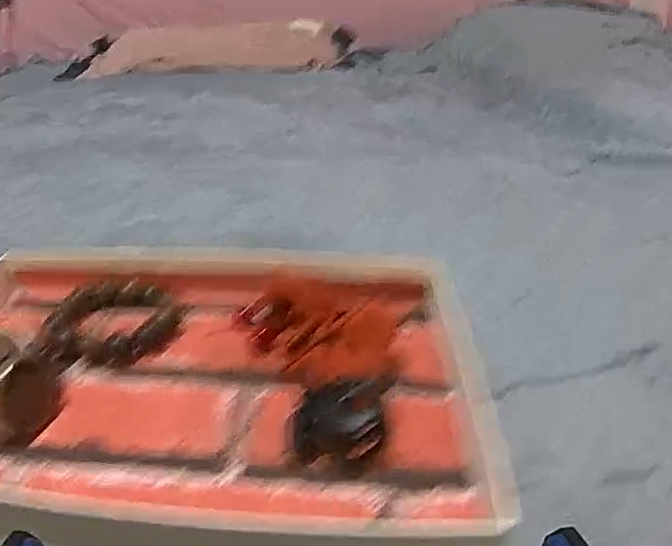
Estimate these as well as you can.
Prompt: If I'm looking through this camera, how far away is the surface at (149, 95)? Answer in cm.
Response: 114.9 centimetres

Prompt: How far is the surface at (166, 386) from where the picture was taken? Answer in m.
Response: 0.336 metres

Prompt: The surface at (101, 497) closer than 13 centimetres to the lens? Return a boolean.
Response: false

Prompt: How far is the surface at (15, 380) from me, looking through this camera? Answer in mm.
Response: 277 millimetres

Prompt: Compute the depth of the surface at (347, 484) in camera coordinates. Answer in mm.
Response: 277 millimetres

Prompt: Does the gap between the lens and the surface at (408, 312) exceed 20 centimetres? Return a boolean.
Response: true

